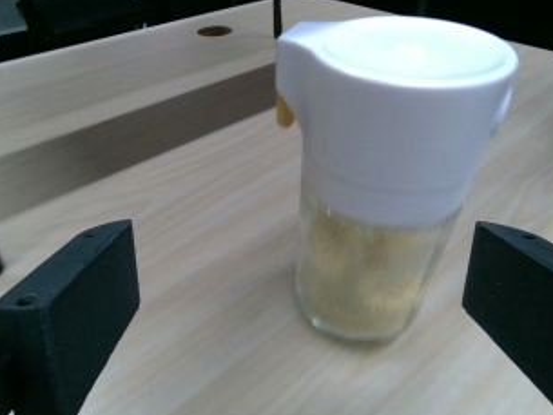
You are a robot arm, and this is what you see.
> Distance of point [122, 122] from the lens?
18.9 in
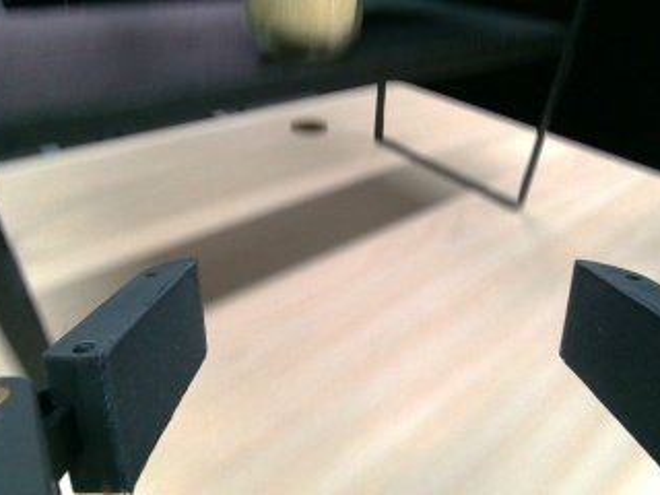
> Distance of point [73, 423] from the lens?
2.6 in
